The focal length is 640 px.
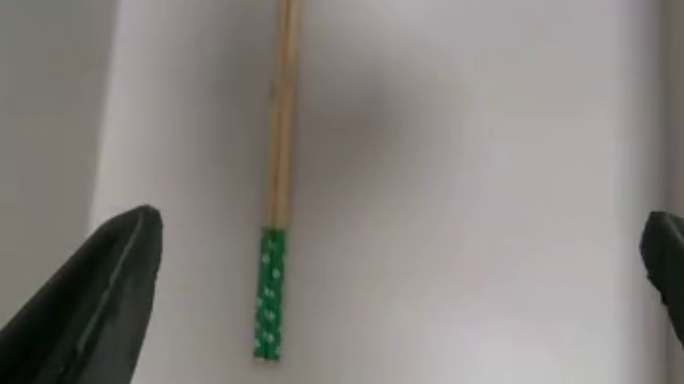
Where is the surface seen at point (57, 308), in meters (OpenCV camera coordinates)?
(-0.044, 0.018, 0.099)

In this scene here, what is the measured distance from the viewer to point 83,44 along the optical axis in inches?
13.82

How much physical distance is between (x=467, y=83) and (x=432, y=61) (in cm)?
2.4

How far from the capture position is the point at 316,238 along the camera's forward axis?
36.3 centimetres

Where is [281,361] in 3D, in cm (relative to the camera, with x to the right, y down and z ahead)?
(-3.4, 9.5, 35.2)

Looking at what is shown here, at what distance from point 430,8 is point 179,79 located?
0.15 meters

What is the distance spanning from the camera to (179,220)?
36.5 cm

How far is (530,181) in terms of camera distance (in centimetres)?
36.6

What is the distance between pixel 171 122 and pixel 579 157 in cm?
23.5

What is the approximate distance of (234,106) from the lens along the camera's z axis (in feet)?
1.23

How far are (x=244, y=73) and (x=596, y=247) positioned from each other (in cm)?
22.6

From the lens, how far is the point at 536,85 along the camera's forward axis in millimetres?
373

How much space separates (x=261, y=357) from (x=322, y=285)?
5.2 centimetres

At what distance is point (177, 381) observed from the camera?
0.35 meters

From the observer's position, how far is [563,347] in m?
0.35

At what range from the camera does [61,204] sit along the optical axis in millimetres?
338

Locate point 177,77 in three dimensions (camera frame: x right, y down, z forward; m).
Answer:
(-0.095, -0.065, 0.379)

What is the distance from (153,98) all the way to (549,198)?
0.23 meters
